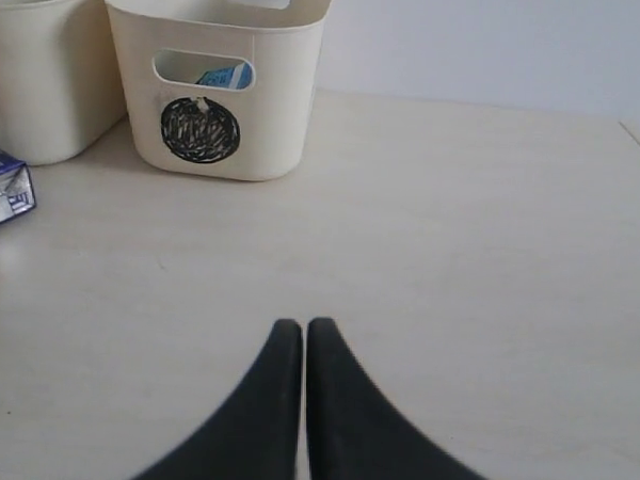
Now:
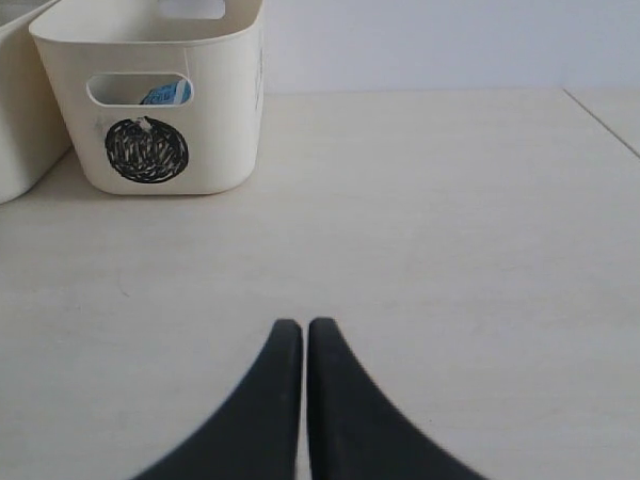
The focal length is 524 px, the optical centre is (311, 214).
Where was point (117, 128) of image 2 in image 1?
[175, 105]
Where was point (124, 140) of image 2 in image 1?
[179, 117]
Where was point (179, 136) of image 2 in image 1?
[234, 120]
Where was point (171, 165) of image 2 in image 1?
[220, 148]
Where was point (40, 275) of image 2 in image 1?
[82, 238]
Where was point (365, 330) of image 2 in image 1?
[395, 338]
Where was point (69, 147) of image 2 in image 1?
[123, 117]
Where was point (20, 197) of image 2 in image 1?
[71, 160]
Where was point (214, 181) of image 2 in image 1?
[260, 169]
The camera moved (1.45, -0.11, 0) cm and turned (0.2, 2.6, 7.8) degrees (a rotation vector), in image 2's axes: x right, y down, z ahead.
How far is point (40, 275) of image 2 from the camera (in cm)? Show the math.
Same point in image 1: (82, 238)
Lens distortion: small
Without the rotation = (82, 238) rotated by (-0.2, -2.6, -7.8) degrees = (59, 274)
Disparity in x = 59 - 40 = 19 px
Pixels from centre = 59 - 311 = -252 px
Depth = (focal length * move right - pixels from centre * move ahead) / disparity = (524 * 1.45 - (-252) * 0) / 19 = (759.8 - 0) / 19 = 759.8 / 19 = 40.0 cm
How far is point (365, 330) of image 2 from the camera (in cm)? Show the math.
Same point in image 1: (395, 338)
Lens distortion: small
Without the rotation = (395, 338) rotated by (-0.2, -2.6, -7.8) degrees = (387, 328)
Disparity in x = 387 - 365 = 22 px
Pixels from centre = 387 - 311 = 76 px
Depth = (focal length * move right - pixels from centre * move ahead) / disparity = (524 * 1.45 - 76 * 0) / 22 = (759.8 - 0) / 22 = 759.8 / 22 = 34.5 cm
